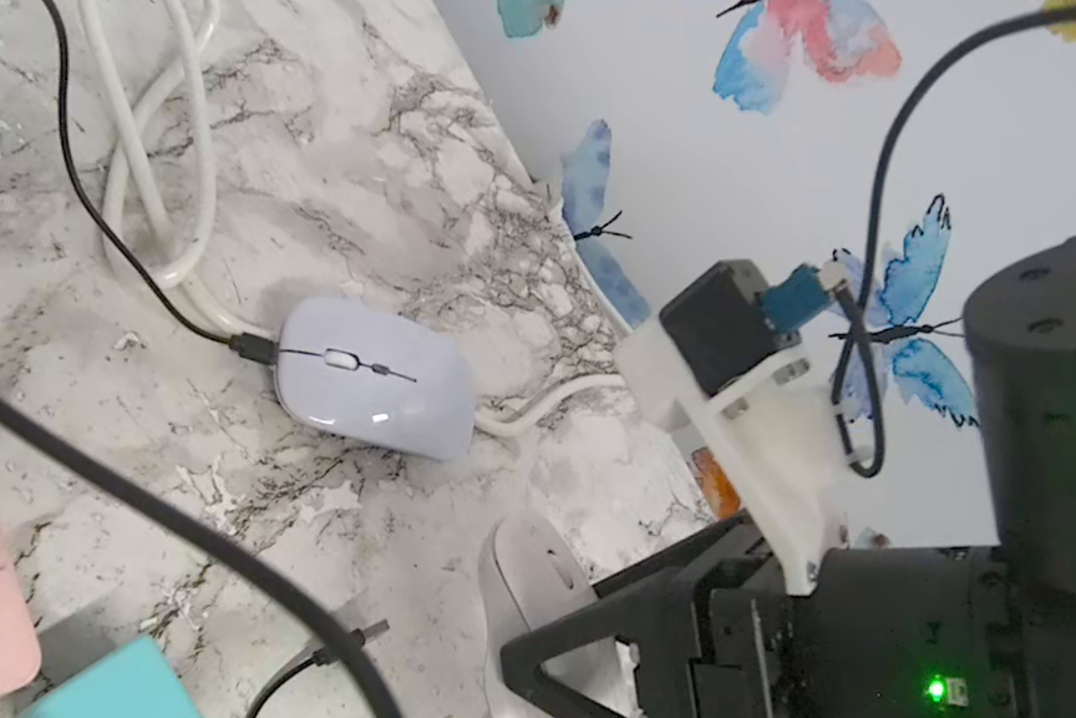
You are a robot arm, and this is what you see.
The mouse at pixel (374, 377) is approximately 2.3 inches in width.
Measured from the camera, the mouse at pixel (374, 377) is 14.5 inches away.
